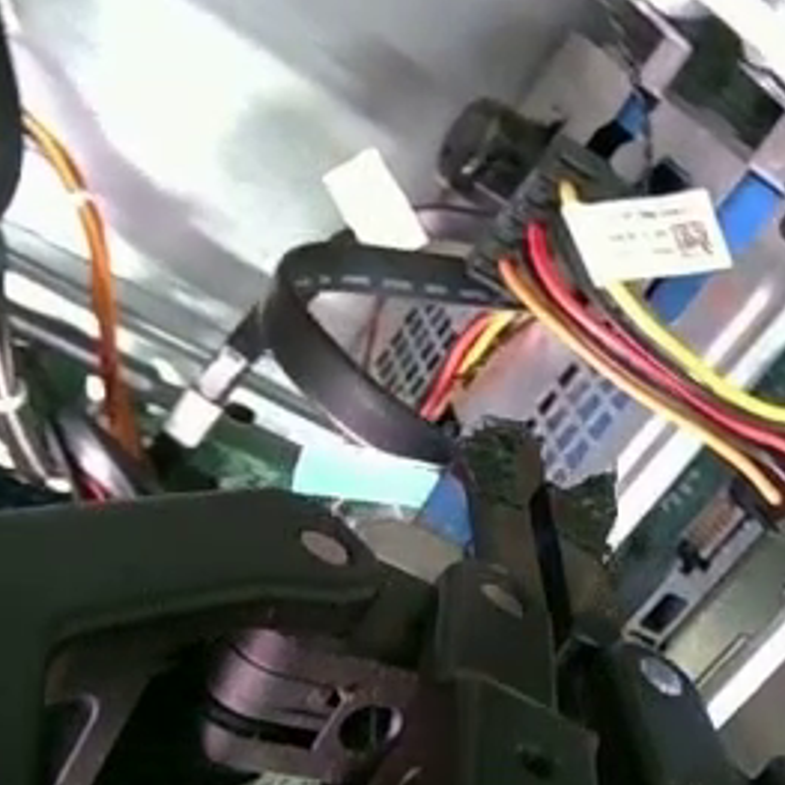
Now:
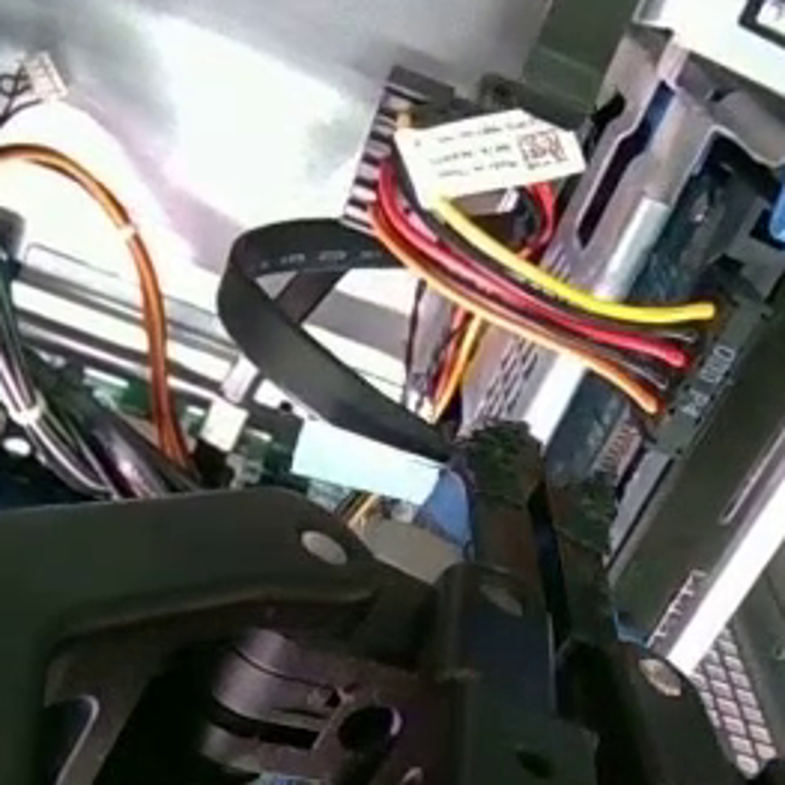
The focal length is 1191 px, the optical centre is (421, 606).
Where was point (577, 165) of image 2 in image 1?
[723, 261]
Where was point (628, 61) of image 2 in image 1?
[678, 131]
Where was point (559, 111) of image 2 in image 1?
out of view
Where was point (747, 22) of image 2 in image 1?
out of view
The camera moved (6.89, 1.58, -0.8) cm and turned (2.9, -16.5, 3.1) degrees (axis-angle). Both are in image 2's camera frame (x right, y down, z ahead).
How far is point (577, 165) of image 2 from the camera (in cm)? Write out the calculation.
In image 1: (723, 261)
Lens distortion: small
Corrected for the turn = (723, 261) rotated by (-2.9, 16.5, -3.1) degrees = (1100, 260)
Disparity in x = 1100 − 577 = 523 px
Pixels from centre = 1100 − 421 = 679 px
Depth = (focal length × move right − pixels from centre × move ahead) / disparity = (1191 × 6.89 − 679 × (-0.8)) / 523 = (8205.99 − (-543.2)) / 523 = 8749.19 / 523 = 16.7 cm
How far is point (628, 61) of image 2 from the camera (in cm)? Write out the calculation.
In image 1: (678, 131)
Lens distortion: small
Corrected for the turn = (678, 131) rotated by (-2.9, 16.5, -3.1) degrees = (1034, 129)
Disparity in x = 1034 − 628 = 406 px
Pixels from centre = 1034 − 421 = 613 px
Depth = (focal length × move right − pixels from centre × move ahead) / disparity = (1191 × 6.89 − 613 × (-0.8)) / 406 = (8205.99 − (-490.4)) / 406 = 8696.39 / 406 = 21.4 cm
